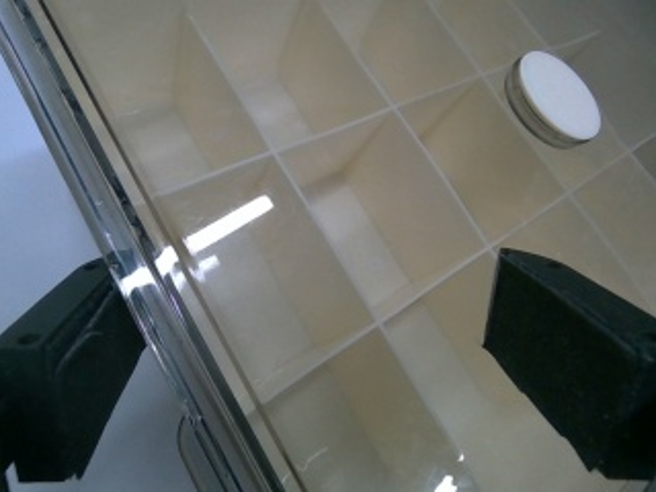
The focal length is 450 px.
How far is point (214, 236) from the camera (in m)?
0.176
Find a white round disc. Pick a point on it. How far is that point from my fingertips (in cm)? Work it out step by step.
Where the fingertips would meet: pixel (311, 275), depth ~ 11.4 cm
White round disc: pixel (556, 97), depth ~ 14.3 cm
Ahead = object depth - fingertip depth = 14.3 - 11.4 = 2.9 cm
Right of the fingertips ~ 8.2 cm
Down from the fingertips ~ -5.6 cm
Straight-line distance = sqrt(ahead**2 + right**2 + down**2) = sqrt(2.9**2 + 8.2**2 + (-5.6)**2) = 10.3 cm
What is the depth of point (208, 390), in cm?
8.1
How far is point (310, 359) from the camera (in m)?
0.171
